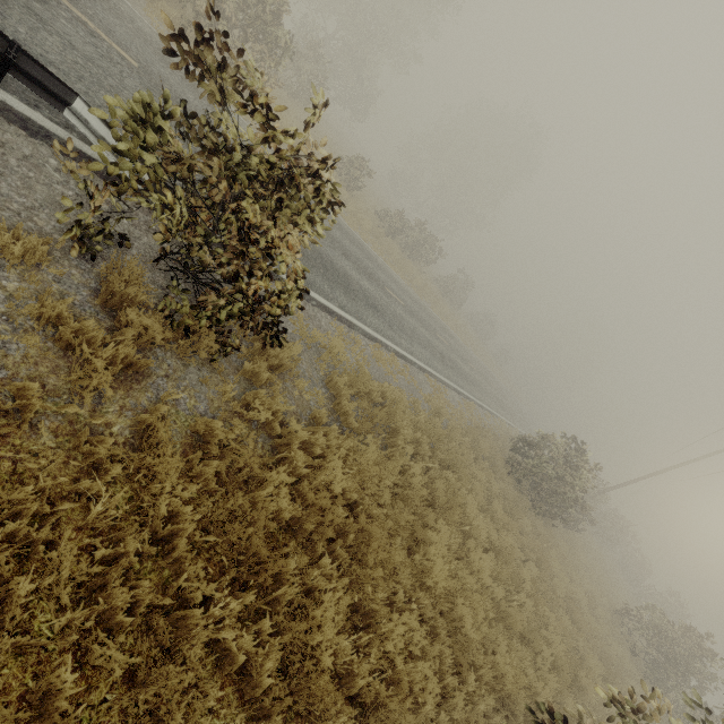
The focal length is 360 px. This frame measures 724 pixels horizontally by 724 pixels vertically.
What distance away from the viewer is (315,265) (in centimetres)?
938

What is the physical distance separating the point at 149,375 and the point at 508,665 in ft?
23.8

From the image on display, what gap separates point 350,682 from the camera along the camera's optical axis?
3.90 meters

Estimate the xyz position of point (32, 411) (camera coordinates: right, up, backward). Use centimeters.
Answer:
(-247, -37, -271)

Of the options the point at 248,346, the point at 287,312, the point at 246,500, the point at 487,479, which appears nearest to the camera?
the point at 246,500

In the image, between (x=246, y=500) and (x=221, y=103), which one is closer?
(x=221, y=103)

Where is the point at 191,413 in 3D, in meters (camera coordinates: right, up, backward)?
(-1.92, -0.58, -4.09)

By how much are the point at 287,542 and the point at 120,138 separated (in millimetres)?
4371

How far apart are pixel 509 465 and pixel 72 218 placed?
1705 centimetres

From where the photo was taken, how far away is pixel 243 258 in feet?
10.8

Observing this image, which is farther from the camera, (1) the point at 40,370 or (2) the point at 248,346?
(2) the point at 248,346

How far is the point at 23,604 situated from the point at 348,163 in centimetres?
2238

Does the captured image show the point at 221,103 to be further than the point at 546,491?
No

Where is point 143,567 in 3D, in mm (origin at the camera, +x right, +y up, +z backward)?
(-1835, -1722, -3035)

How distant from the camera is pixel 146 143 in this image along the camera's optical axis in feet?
9.71

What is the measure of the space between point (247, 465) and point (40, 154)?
4.34m

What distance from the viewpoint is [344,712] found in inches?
136

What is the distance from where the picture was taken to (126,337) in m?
3.54

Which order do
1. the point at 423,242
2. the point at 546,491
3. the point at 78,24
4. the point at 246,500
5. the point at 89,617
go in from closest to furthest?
the point at 89,617, the point at 246,500, the point at 78,24, the point at 546,491, the point at 423,242
